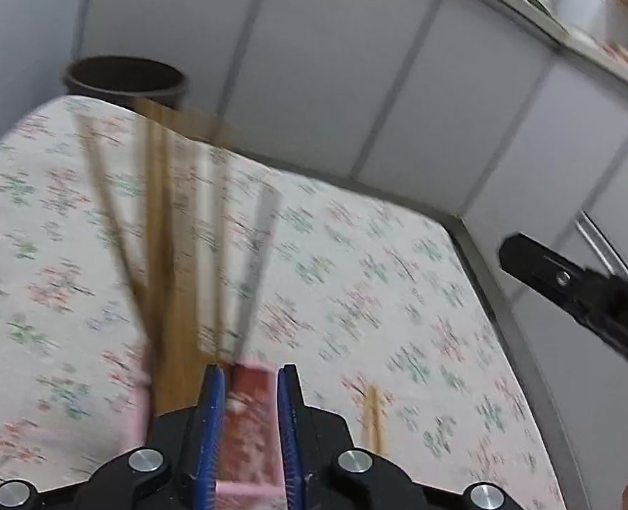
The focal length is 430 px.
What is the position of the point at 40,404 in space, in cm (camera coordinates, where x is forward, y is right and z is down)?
(23.7, -18.3, 10.2)

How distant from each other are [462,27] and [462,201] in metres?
0.547

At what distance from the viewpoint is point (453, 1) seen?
0.890 metres

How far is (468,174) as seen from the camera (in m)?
1.240

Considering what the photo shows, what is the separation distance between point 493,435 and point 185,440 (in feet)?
1.320

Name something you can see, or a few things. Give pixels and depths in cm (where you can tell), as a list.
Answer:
- pink lattice holder [245, 445]
- floral tablecloth [30, 333]: 26.9 cm

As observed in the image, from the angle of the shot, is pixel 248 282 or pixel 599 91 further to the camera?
pixel 599 91

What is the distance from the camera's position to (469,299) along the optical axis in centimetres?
54.6

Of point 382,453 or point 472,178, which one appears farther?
point 472,178

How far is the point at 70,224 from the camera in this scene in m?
0.360

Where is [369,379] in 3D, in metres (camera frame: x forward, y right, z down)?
(0.382, 0.053, 0.113)

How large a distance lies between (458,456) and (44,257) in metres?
0.417

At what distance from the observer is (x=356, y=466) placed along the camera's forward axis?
2.93 inches

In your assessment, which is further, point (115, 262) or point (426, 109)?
point (426, 109)

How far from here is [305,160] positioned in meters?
1.148

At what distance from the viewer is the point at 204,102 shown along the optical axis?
99.8 centimetres

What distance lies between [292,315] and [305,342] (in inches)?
1.25

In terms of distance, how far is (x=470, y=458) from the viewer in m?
0.356
